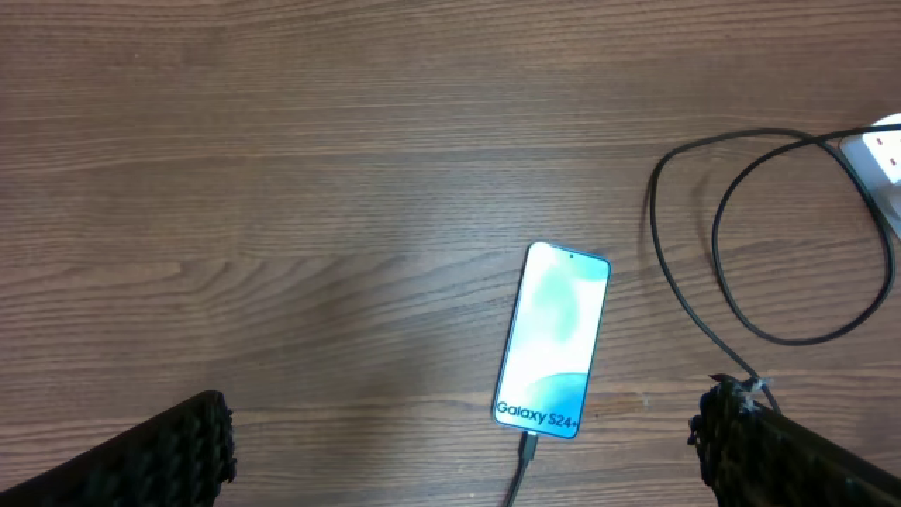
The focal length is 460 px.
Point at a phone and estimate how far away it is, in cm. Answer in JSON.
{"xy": [555, 328], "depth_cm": 39.4}
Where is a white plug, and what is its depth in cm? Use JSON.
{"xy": [870, 149], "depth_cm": 42.0}
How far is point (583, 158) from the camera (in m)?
0.422
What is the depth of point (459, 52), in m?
0.422
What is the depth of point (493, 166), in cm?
41.3
